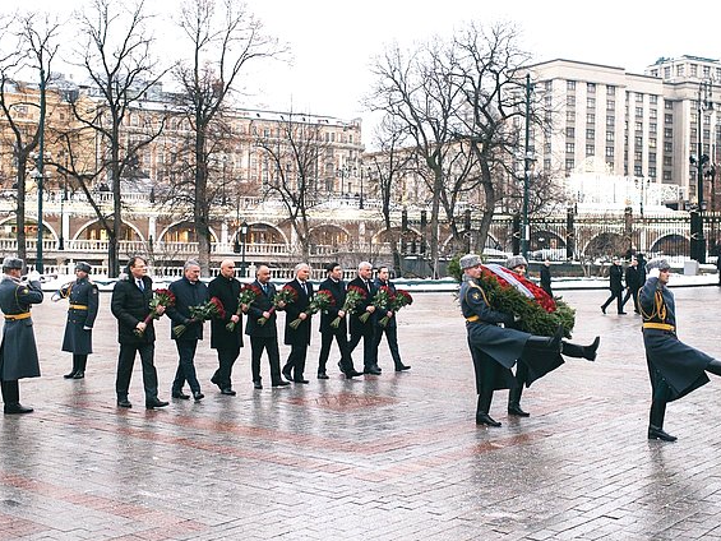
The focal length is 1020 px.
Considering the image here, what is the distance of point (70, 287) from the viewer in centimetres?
1550

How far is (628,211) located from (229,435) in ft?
144

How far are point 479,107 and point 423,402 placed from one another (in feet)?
121

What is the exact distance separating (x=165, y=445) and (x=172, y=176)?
37.9m

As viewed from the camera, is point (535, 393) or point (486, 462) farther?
point (535, 393)

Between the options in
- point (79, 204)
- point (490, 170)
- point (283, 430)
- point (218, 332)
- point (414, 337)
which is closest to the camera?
point (283, 430)

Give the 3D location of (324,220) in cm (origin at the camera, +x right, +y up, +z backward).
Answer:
(-255, 360, -7246)

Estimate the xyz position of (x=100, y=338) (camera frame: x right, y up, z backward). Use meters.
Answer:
(-5.13, -1.35, -20.04)

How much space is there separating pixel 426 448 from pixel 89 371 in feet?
23.7

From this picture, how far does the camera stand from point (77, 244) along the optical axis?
2542 inches

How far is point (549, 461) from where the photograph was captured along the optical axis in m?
8.74

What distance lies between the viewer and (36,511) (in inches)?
277

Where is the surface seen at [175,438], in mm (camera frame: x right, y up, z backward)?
(-1777, -1611, -9776)

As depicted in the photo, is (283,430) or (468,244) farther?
(468,244)

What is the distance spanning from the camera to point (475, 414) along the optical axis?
1111cm

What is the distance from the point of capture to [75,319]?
47.9 ft

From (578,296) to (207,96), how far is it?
721 inches

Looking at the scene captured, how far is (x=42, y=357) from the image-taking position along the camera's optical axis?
1669cm

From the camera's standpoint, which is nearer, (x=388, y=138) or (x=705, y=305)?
(x=705, y=305)

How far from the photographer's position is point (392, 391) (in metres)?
13.0

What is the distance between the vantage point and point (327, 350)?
47.1 feet

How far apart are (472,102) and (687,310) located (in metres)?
22.6

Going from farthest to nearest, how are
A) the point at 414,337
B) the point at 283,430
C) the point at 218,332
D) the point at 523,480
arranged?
1. the point at 414,337
2. the point at 218,332
3. the point at 283,430
4. the point at 523,480
